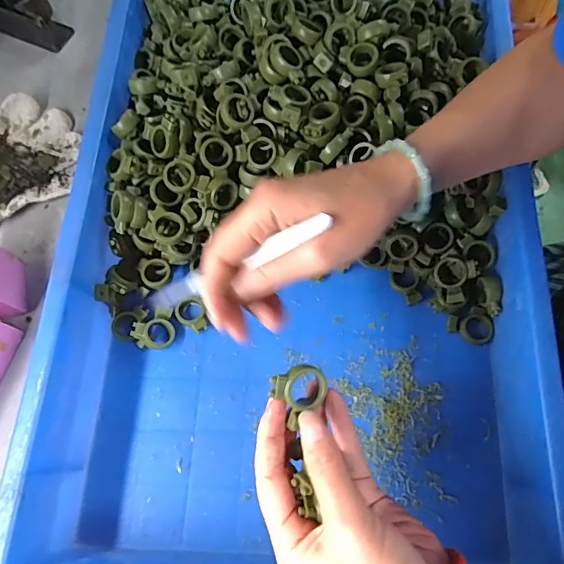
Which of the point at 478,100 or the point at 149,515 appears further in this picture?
the point at 149,515

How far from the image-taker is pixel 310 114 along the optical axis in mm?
388

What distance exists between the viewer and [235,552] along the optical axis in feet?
1.09

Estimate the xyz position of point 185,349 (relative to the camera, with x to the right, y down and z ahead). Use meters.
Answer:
(-0.084, 0.060, 0.395)

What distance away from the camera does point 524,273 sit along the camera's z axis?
1.058 feet

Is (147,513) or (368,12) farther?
(368,12)

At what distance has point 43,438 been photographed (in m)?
0.32

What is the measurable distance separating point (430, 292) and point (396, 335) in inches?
2.08

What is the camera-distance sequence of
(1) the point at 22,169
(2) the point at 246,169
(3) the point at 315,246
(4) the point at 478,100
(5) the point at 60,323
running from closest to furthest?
(3) the point at 315,246
(4) the point at 478,100
(5) the point at 60,323
(2) the point at 246,169
(1) the point at 22,169

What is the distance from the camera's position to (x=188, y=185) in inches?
14.88

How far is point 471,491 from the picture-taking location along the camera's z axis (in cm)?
33.4

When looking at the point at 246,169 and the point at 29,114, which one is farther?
the point at 29,114

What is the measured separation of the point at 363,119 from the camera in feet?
1.26

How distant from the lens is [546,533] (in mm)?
273

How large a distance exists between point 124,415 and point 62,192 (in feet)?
0.76

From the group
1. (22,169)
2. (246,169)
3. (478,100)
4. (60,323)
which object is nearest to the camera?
(478,100)

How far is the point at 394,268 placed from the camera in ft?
1.27

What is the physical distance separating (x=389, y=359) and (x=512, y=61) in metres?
0.24

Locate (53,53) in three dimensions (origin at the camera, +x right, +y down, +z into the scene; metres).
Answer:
(-0.264, -0.265, 0.551)

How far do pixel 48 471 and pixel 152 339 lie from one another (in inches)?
4.72

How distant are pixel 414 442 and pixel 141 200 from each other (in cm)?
30.4

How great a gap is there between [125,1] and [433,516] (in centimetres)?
54.1

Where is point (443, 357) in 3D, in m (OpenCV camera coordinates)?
(0.139, 0.066, 0.372)
